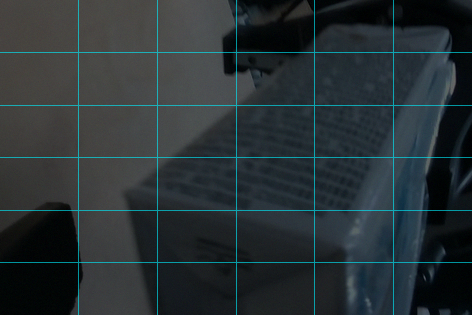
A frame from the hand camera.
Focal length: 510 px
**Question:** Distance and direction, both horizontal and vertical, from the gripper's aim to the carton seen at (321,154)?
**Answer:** Right by 0.5 centimeters, up by 3.1 centimeters

